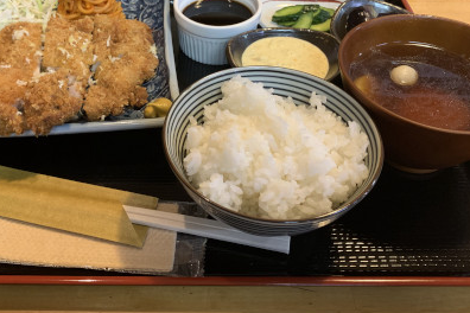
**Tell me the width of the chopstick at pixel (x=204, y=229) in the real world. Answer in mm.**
10 millimeters

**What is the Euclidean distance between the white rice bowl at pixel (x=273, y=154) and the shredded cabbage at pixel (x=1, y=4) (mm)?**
275 millimeters

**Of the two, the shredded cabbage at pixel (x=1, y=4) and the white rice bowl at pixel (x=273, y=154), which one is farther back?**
the shredded cabbage

